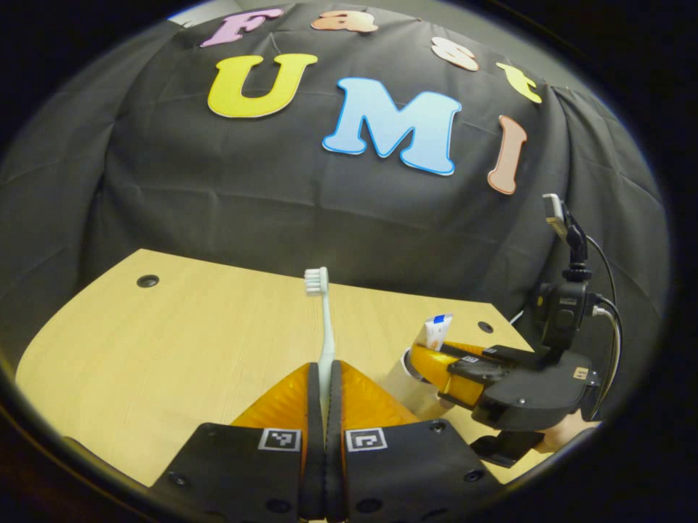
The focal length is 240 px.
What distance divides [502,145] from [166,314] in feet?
4.043

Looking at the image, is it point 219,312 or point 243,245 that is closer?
point 219,312

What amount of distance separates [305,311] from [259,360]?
201mm

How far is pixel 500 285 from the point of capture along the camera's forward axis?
85.2 centimetres

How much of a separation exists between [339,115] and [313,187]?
29.7 cm

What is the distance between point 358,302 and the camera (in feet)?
2.069

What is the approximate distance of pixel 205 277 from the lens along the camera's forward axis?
1.795ft

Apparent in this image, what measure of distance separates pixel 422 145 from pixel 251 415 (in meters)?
0.835

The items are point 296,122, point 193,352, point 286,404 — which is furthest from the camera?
point 296,122

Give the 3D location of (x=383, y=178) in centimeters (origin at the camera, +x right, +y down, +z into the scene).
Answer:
(11.7, -30.7, 71.0)

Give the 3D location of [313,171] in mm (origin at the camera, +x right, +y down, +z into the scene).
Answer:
(-106, -327, 682)

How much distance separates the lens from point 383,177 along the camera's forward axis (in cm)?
70.9

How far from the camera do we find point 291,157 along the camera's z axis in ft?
2.146

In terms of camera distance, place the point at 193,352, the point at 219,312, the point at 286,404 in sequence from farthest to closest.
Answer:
the point at 219,312 > the point at 193,352 > the point at 286,404

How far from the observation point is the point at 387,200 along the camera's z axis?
29.19 inches

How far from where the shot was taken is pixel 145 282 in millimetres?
432

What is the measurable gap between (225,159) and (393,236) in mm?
648

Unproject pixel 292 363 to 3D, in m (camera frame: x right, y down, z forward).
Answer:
(-0.099, 0.211, 0.378)

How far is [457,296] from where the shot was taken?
35.88 inches

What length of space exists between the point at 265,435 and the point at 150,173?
0.990 metres

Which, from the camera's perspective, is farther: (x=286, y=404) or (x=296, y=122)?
(x=296, y=122)

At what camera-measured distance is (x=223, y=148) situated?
60.4cm
